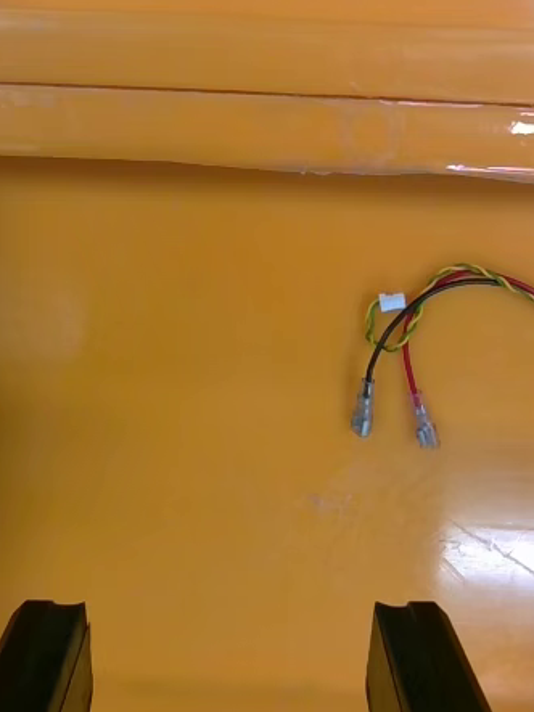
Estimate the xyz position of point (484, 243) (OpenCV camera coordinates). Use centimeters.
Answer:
(7.2, -3.8, 21.2)

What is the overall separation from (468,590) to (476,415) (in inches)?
3.11

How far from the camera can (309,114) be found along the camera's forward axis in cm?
13.4

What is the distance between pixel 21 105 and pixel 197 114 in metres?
0.039

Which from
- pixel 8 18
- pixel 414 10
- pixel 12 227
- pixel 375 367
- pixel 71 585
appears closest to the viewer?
pixel 8 18

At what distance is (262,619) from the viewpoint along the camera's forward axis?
272mm

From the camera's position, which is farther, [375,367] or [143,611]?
[143,611]

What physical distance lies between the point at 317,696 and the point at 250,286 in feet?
0.620

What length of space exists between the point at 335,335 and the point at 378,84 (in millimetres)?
105

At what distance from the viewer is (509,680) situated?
0.284 meters

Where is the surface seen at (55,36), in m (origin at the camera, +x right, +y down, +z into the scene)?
(-0.045, -0.068, 0.127)

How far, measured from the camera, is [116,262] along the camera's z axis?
0.698 feet

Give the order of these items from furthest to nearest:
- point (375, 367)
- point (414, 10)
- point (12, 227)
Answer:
point (375, 367) > point (12, 227) > point (414, 10)

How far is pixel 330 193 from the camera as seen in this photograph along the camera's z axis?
0.205 metres

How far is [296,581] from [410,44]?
0.679 feet

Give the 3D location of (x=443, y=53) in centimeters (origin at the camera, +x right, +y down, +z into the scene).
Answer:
(3.7, -6.3, 12.9)

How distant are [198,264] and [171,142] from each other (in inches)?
3.10

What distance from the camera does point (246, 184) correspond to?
0.666ft

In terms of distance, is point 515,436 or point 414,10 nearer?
point 414,10

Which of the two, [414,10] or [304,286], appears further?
[304,286]

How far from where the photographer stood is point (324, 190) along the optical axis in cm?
20.4

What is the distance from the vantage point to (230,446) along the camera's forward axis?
0.788 ft

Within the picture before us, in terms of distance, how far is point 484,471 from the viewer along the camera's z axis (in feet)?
0.805
